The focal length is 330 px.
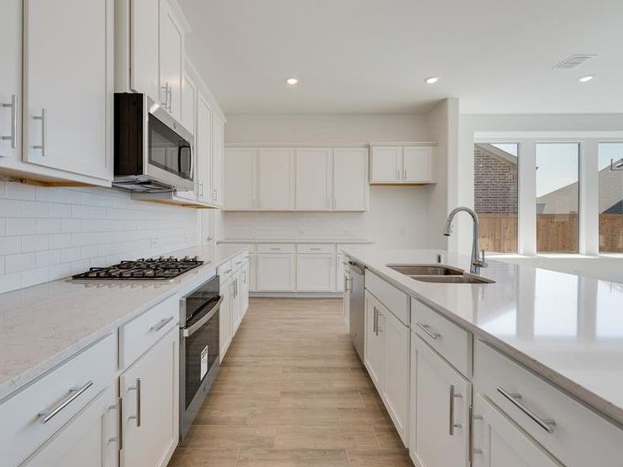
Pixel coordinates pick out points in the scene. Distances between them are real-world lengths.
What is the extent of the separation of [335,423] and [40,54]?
7.18 ft

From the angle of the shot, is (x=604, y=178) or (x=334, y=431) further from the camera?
(x=604, y=178)

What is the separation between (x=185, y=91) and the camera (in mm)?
2449

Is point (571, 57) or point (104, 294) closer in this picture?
point (104, 294)

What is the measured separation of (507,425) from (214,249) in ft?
9.34

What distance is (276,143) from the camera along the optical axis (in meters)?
5.27

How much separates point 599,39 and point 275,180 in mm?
3911

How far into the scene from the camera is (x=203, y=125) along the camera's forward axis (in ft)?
10.5

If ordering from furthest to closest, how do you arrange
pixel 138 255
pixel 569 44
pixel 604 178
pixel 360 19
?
pixel 604 178 > pixel 569 44 > pixel 360 19 > pixel 138 255

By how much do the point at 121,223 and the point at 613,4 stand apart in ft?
13.7

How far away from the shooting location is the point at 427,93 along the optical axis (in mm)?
4646

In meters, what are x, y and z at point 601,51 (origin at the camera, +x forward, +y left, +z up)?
(3.59, -2.96, 1.89)

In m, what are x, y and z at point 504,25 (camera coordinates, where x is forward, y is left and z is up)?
(3.06, -1.71, 1.87)

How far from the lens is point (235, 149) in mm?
5068

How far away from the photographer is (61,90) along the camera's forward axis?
113 centimetres

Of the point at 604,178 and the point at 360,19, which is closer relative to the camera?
the point at 360,19

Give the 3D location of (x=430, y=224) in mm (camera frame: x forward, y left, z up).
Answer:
(5440, -1863, 159)

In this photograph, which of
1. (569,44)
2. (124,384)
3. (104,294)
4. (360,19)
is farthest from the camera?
(569,44)

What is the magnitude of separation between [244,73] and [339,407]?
359cm

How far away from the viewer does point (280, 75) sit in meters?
3.94

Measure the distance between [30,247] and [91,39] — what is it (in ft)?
2.99

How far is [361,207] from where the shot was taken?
5.19 meters

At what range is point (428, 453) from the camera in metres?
1.37
